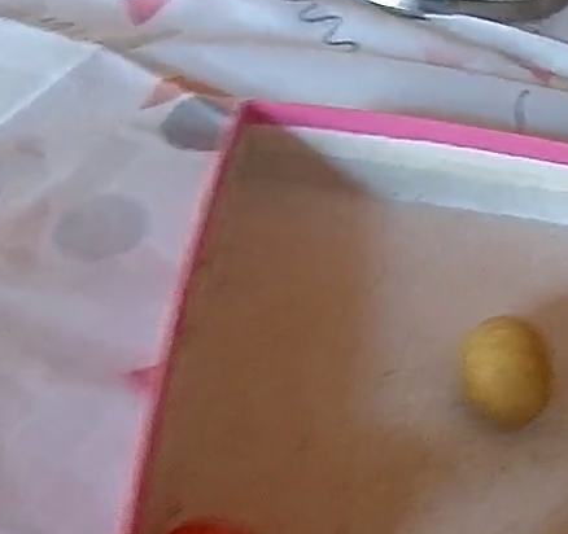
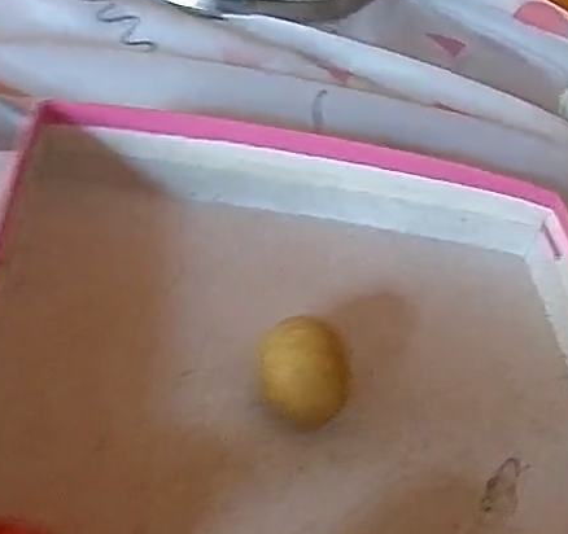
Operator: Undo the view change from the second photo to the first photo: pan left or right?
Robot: right
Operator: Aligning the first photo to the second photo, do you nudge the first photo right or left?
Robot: left
